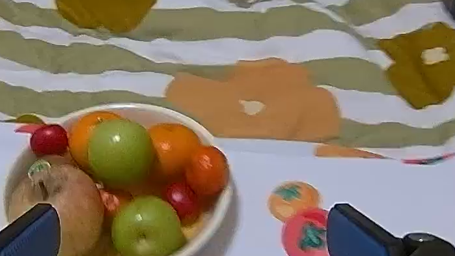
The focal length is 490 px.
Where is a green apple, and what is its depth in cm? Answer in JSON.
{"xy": [148, 228], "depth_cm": 34.2}
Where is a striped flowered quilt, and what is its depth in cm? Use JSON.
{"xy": [317, 40], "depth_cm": 86.0}
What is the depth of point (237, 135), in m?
0.73
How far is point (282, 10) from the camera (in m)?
0.92
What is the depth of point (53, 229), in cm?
11.9
